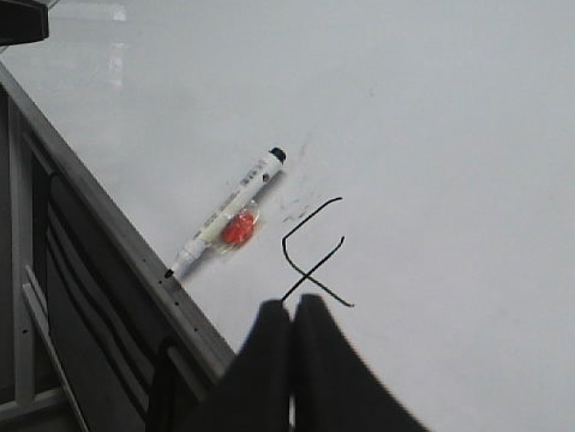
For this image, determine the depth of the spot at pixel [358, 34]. 51.4cm
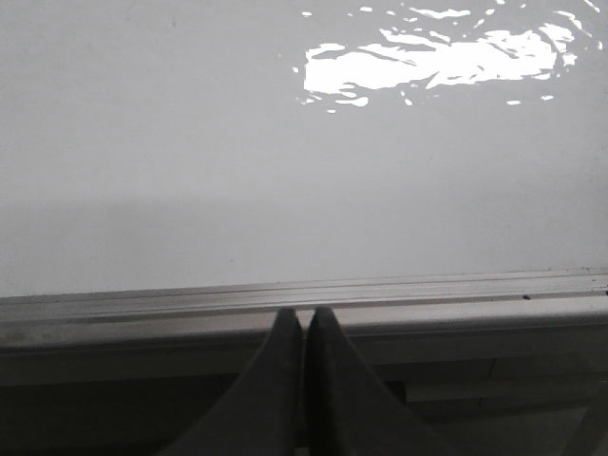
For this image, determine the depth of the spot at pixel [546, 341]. 19.0cm
